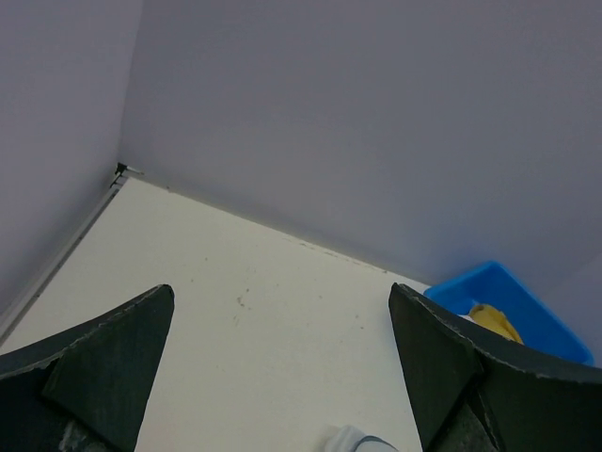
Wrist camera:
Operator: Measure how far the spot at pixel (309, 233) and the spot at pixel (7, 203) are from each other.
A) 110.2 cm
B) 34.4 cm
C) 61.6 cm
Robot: C)
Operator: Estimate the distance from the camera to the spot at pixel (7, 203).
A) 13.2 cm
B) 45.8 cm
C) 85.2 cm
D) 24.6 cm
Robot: B)
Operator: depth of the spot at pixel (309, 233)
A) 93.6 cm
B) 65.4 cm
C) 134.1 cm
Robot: A)
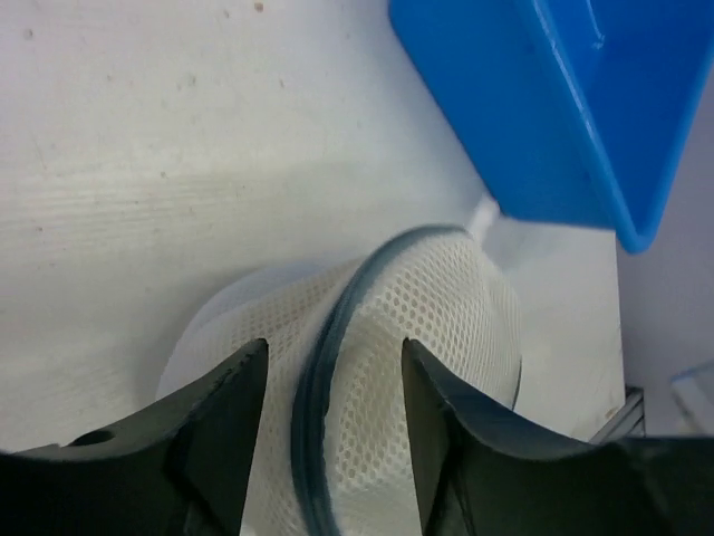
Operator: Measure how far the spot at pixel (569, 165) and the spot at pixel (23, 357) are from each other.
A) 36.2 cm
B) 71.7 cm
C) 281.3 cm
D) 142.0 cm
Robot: A)
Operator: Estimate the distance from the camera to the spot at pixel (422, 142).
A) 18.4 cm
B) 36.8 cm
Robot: B)
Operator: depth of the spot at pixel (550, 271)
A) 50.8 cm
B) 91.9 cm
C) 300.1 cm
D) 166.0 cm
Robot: A)
